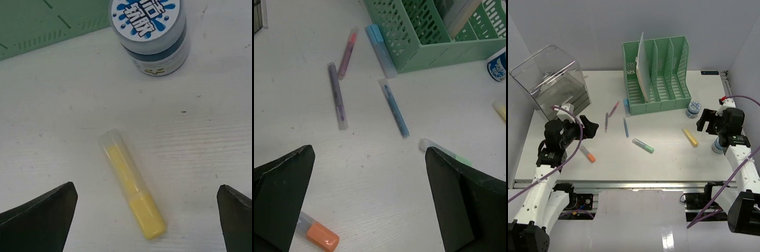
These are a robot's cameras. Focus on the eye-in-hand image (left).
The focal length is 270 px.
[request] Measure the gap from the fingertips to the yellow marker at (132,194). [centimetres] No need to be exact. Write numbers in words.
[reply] Twelve centimetres
